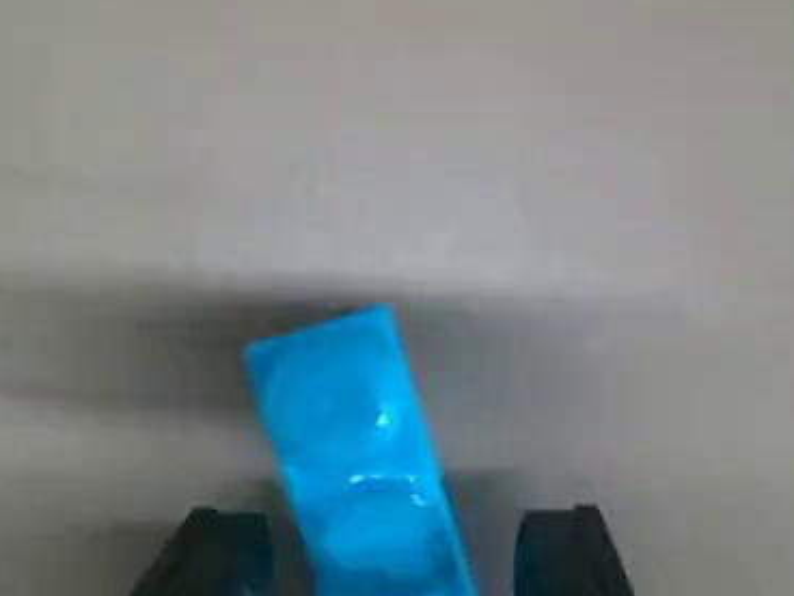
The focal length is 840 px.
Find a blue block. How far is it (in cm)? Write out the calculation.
Location: (331, 385)
Opposite edges: (316, 576), (456, 533)
Apparent size = √((456 - 316)² + (576 - 533)²) = 146 px
Real size ≈ 2.8 cm
Depth = focal length · real size / apparent size = 840 · 2.8 / 146 = 16.1 cm
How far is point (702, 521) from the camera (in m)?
0.219
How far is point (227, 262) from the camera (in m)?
0.211
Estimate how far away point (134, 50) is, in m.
0.210
